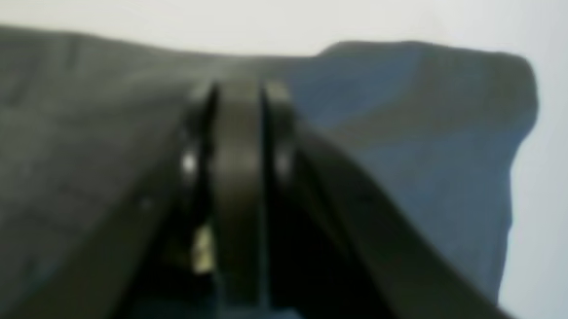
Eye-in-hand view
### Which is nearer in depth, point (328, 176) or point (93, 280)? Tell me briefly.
I'd say point (93, 280).

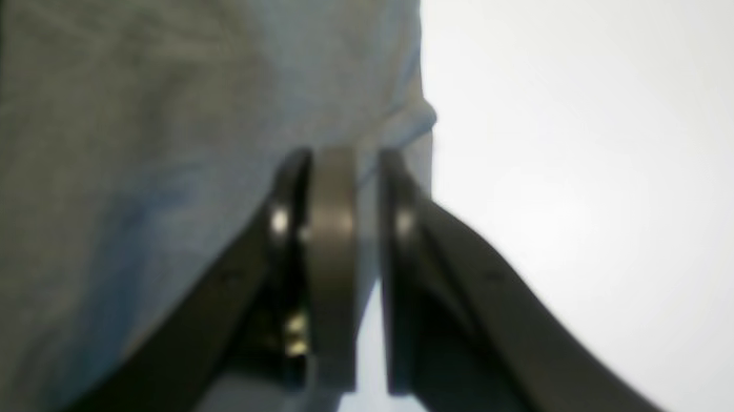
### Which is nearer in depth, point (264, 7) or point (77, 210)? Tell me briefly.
I'd say point (77, 210).

